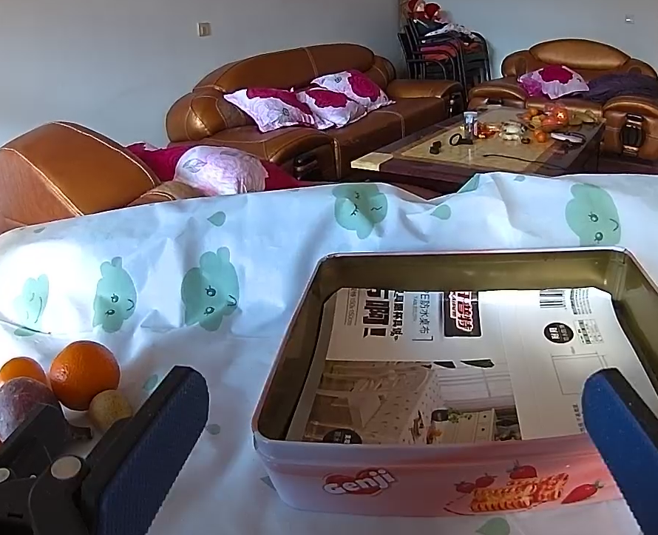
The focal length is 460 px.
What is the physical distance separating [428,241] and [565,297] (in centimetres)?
10.1

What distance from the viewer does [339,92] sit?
9.259 feet

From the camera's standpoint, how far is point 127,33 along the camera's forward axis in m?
2.187

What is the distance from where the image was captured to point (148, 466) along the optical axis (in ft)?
0.263

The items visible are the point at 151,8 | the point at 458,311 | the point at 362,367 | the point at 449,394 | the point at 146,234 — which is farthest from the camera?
the point at 151,8

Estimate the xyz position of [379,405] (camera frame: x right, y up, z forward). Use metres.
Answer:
(0.025, -0.073, 0.232)

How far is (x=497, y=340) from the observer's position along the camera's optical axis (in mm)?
260

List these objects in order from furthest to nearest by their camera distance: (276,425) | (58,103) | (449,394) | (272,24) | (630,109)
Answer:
(272,24)
(630,109)
(58,103)
(449,394)
(276,425)

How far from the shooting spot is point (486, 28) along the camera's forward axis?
3.747 m

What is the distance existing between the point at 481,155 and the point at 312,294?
156.1 cm

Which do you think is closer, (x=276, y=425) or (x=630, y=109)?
(x=276, y=425)

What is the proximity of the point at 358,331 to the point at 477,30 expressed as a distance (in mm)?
4450

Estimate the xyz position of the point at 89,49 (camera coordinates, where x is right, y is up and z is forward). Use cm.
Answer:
(-136.1, 114.9, 203.8)

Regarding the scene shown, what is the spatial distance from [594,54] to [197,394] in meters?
4.068

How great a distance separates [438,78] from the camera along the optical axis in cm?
374.2

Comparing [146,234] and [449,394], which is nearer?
[449,394]

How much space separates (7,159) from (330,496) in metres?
1.501

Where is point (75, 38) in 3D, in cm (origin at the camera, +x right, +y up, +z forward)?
(-142.1, 118.2, 194.4)

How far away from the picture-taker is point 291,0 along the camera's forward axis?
303.8 centimetres

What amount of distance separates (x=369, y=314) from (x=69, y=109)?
2438mm

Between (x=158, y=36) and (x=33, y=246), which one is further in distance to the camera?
(x=158, y=36)

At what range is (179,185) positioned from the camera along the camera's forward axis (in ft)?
4.037

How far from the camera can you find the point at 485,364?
24.5 centimetres
